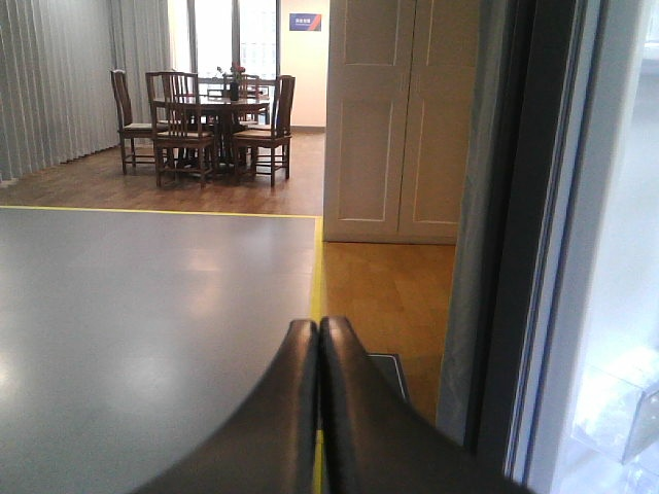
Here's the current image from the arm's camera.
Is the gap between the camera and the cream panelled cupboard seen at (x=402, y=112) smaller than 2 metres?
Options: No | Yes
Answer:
No
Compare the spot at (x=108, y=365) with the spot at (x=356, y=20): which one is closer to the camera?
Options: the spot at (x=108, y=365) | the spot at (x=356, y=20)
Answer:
the spot at (x=108, y=365)
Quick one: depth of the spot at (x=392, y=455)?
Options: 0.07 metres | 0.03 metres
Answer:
0.07 metres
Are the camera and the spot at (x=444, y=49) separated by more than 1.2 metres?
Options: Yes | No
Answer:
Yes
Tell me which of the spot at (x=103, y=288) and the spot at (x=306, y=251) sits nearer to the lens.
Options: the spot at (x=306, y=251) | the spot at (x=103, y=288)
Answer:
the spot at (x=103, y=288)
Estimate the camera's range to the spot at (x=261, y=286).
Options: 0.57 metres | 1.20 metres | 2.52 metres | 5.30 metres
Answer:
2.52 metres
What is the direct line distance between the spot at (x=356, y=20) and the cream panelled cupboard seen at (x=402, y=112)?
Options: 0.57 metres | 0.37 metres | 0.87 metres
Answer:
0.57 metres
